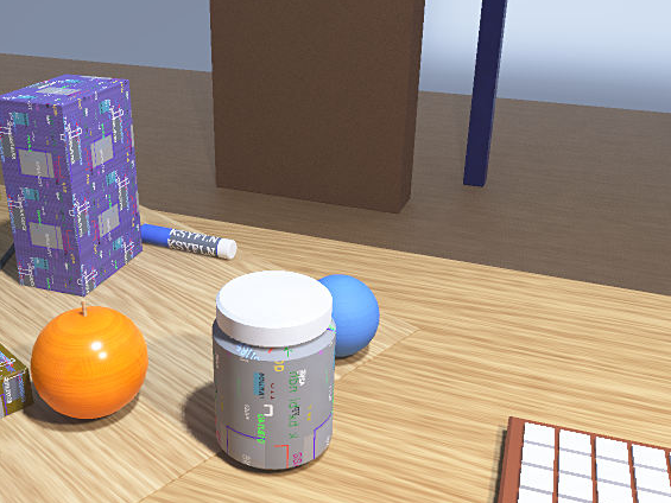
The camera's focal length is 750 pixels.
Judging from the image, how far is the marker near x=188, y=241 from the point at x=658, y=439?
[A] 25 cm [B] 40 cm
B
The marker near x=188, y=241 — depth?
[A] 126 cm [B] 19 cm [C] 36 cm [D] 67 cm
D
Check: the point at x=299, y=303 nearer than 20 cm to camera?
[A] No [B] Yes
A
